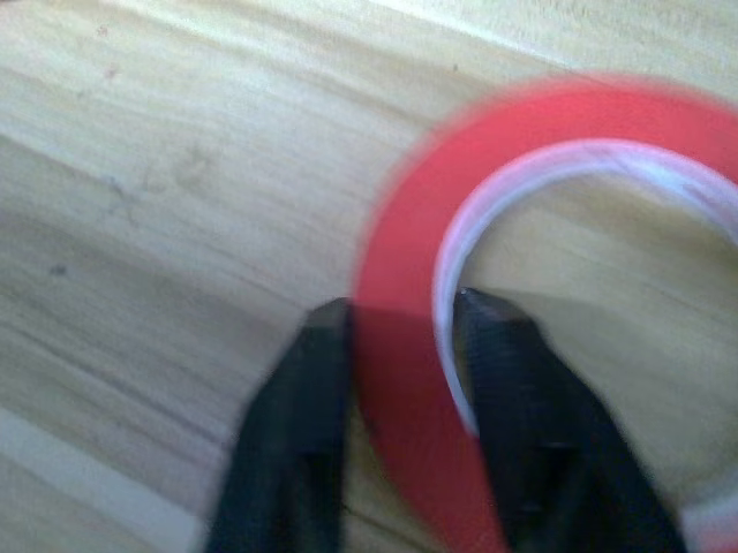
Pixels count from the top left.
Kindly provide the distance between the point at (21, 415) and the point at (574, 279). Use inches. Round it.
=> 5 inches.
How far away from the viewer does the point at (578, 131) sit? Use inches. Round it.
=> 4 inches.
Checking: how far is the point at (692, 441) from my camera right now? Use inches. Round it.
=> 4 inches.
